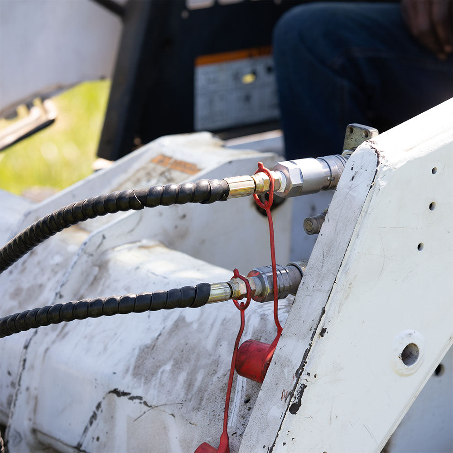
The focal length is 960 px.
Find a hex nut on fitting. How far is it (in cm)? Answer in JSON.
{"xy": [290, 178], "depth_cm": 102.5}
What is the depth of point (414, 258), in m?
0.984
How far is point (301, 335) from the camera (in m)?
0.983
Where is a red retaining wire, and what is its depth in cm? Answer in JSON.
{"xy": [272, 242], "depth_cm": 103.8}
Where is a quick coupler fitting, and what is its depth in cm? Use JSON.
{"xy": [261, 283], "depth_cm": 105.0}
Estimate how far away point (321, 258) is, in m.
0.981
